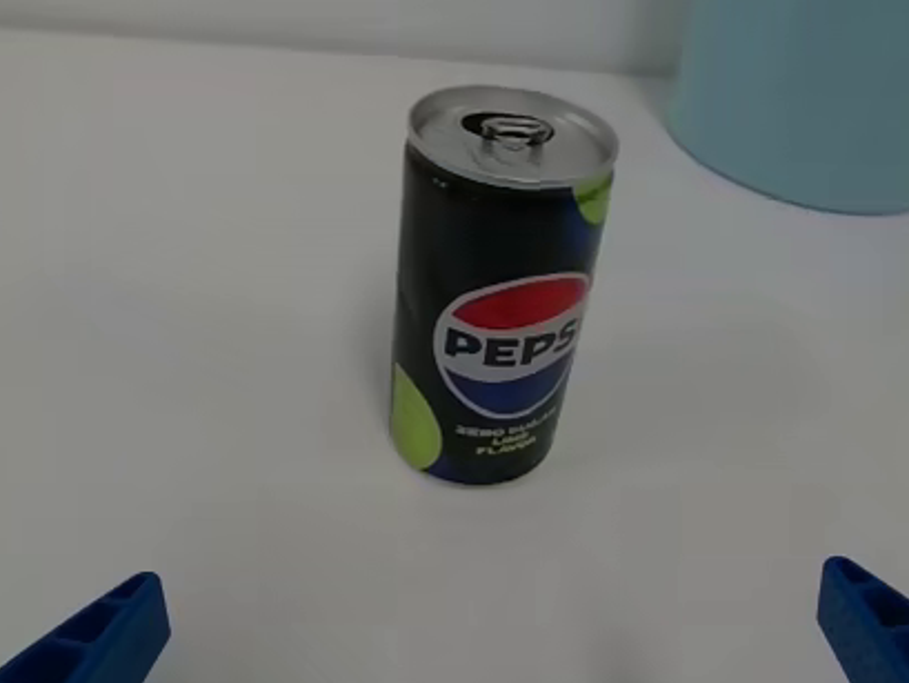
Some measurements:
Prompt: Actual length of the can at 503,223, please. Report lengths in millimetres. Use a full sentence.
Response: Judging from the image, the can at 503,223 is about 111 mm long.

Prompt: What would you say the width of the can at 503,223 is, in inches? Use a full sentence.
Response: From the image, the width of the can at 503,223 is estimated at 1.9 in.

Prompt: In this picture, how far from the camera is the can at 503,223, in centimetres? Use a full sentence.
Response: Seen from the camera, the can at 503,223 lies at a depth of 20.2 cm.

